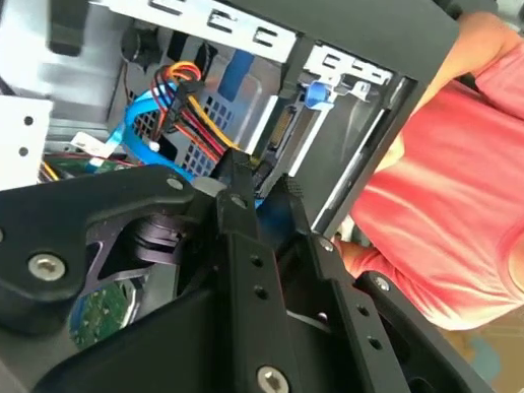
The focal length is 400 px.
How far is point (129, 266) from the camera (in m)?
0.10
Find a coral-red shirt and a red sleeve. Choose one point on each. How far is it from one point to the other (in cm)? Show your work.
Coral-red shirt: pixel (445, 214), depth: about 70.9 cm
Red sleeve: pixel (519, 82), depth: about 63.0 cm
Difference in the image plane: about 22.4 cm
Depth difference = 70.9 - 63.0 = 7.9 cm
Distance = sqrt(difference in the image plane^2 + depth difference^2) = sqrt(22.4^2 + 7.9^2) = 23.8 cm
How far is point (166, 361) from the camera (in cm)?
6.6
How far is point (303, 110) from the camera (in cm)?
21.5
